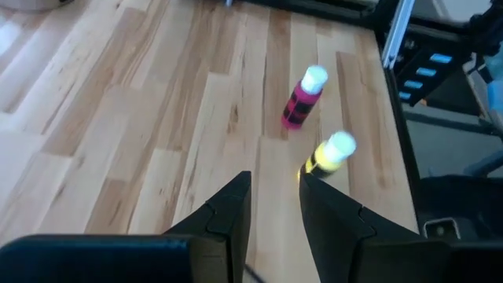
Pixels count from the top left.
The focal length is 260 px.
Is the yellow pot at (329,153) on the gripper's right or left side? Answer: Right.
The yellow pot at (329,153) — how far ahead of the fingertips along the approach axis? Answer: 5.9 inches.
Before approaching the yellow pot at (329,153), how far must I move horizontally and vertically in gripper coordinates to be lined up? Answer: 2.7 inches to the right / 1.8 inches down.
